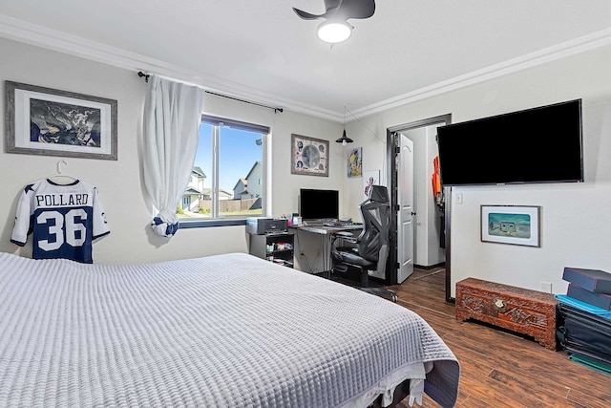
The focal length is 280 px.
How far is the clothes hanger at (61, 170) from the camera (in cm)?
245.1
